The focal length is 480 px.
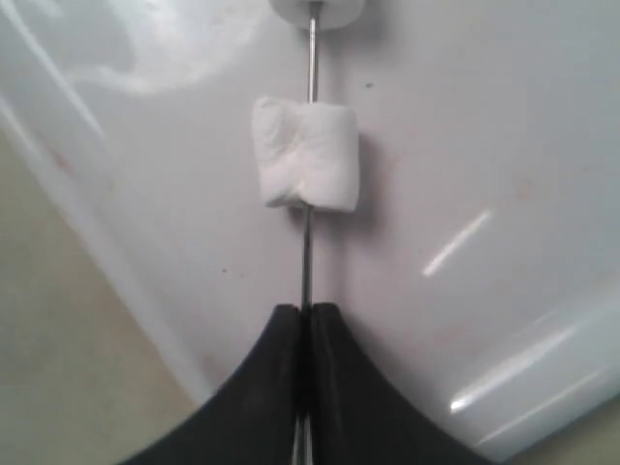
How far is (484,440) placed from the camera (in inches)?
4.53

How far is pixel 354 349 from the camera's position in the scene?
94 mm

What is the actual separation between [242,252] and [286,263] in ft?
0.04

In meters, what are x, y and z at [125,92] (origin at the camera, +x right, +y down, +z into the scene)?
(-0.050, -0.033, 0.132)

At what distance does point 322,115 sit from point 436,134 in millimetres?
35

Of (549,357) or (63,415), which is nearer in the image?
(549,357)

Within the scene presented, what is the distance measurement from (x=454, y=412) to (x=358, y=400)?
0.06 metres

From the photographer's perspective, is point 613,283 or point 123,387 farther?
point 123,387

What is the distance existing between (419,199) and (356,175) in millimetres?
25

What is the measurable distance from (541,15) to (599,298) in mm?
70

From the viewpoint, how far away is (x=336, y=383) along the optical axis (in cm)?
8.1

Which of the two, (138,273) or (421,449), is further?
(138,273)

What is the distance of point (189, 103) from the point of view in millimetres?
130

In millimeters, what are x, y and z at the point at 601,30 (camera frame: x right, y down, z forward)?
(70, -43, 115)

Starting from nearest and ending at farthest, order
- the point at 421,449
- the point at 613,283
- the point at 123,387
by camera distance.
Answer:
the point at 421,449 → the point at 613,283 → the point at 123,387

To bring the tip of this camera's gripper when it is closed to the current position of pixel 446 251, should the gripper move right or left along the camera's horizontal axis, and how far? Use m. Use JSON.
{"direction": "right", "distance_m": 0.035}

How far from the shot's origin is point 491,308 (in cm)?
11.9

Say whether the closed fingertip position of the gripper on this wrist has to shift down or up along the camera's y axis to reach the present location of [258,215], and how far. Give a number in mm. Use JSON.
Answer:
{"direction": "up", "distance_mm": 31}

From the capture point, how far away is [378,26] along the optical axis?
0.400 ft

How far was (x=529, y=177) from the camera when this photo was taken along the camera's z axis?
0.386 ft

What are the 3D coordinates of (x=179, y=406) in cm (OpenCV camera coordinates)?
(-3.6, 5.4, 13.4)

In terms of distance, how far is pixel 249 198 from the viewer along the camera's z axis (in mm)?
128

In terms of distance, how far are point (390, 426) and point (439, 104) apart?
0.08 meters

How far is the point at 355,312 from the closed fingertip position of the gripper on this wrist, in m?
0.01

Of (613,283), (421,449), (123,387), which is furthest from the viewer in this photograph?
(123,387)

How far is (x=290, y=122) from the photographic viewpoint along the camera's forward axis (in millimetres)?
101

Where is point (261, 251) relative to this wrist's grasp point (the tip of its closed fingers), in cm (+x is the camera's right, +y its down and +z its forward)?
(-1.2, -2.1, 0.7)
